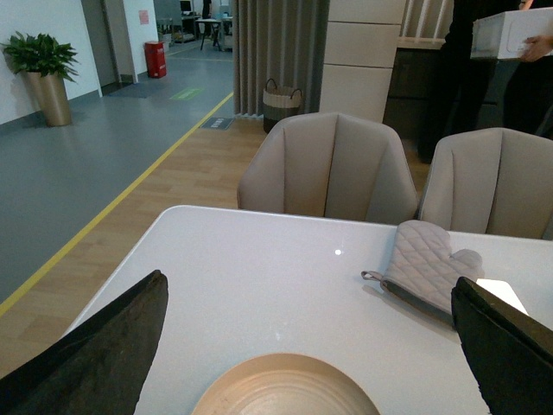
Along the optical axis, the point at x=390, y=165 is offset behind the point at x=159, y=275 by 771 millimeters.
In this image, the depth of the point at x=132, y=325 is roughly 80 millimeters.
The estimated depth of the point at x=529, y=272 from the camera is 642 millimeters.
Seen from the camera, the point at x=305, y=284 lies at a depth of 605 millimeters.
The estimated depth of the point at x=502, y=393 from the camera is 81 millimeters.
The point at x=390, y=165 lies at a distance from the point at x=502, y=393 of about 836 millimeters.
The depth at the point at x=398, y=337 is 508 millimeters.
Straight-line distance, the point at x=398, y=337 to the point at x=132, y=325: 505 millimeters.
